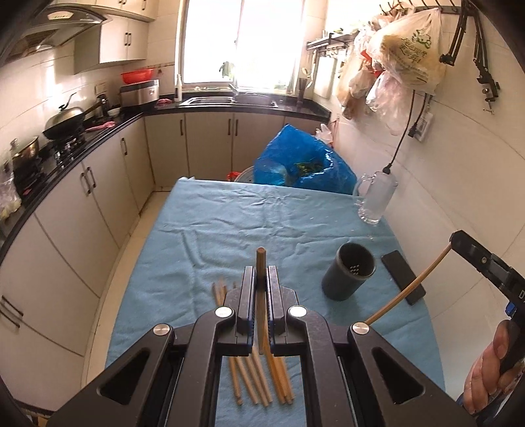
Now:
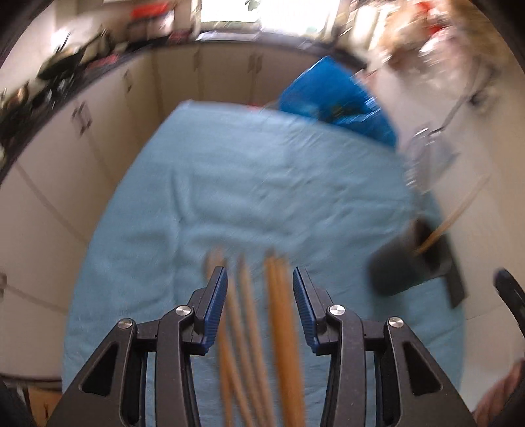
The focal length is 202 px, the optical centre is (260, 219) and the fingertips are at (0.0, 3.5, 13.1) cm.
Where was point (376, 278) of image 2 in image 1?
[326, 290]
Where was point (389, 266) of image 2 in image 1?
[332, 278]
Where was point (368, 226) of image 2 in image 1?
[323, 256]
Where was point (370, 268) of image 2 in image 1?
[323, 283]
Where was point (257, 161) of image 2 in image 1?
[241, 220]
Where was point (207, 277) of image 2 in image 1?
[215, 297]
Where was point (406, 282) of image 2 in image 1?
[351, 288]
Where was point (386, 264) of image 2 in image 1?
[330, 277]
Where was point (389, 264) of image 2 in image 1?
[331, 277]
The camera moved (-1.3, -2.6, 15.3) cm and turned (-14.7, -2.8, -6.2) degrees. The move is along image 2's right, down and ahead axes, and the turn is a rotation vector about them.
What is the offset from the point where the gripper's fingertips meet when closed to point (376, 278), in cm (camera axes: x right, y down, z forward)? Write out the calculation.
Same point in image 1: (326, 290)
Lens distortion: too large to triangulate
Depth by eye ≈ 23.6 cm
Right of the camera ≈ 15.9 cm
Down from the camera ≈ 8.1 cm
From the fingertips = (right, down, depth) − fingertips = (15.9, 8.1, 23.6) − (0.0, 3.5, 13.1) = (15.9, 4.6, 10.5) cm
Is that point where the fingertips would close? no
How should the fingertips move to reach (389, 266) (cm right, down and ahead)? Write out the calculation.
Same point in image 1: (332, 278)
Lens distortion: too large to triangulate
Depth by eye ≈ 20.9 cm
Right of the camera ≈ 16.0 cm
Down from the camera ≈ 5.8 cm
From the fingertips = (right, down, depth) − fingertips = (16.0, 5.8, 20.9) − (0.0, 3.5, 13.1) = (16.0, 2.3, 7.8) cm
Is that point where the fingertips would close? no
